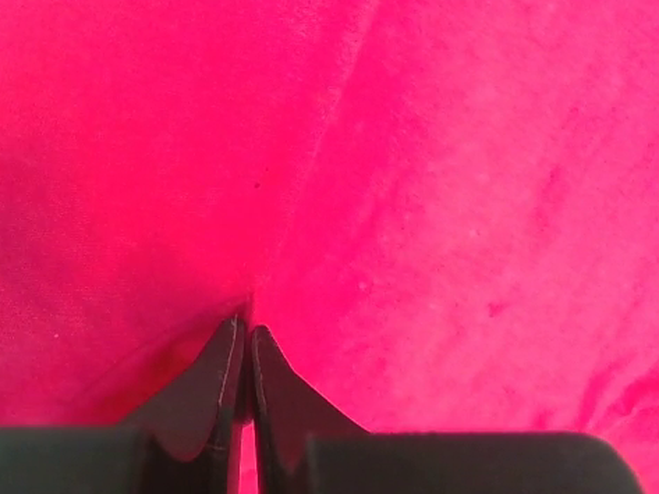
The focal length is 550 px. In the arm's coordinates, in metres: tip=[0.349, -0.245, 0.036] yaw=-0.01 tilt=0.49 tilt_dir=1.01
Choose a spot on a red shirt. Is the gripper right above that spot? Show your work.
Red shirt: at (372, 138)
Spot straight below the gripper: (228, 299)
Error right in the image ~ 0.043 m
Error up in the image ~ 0.046 m
Image right, in the arm's axes = (cos(yaw), sin(yaw)) = (cos(-0.01), sin(-0.01)) = (1.000, -0.010)
Image up, in the arm's axes = (-sin(yaw), cos(yaw)) = (0.010, 1.000)
Move = error right * image right + error up * image up = 0.043 * (1.000, -0.010) + 0.046 * (0.010, 1.000) = (0.043, 0.046) m
Target = tip + move = (0.349, -0.245) + (0.043, 0.046) = (0.392, -0.199) m
Length of the move = sqrt(0.043**2 + 0.046**2) = 0.063 m
Lined up (within 0.02 m)? 0.063 >= 0.02, so no
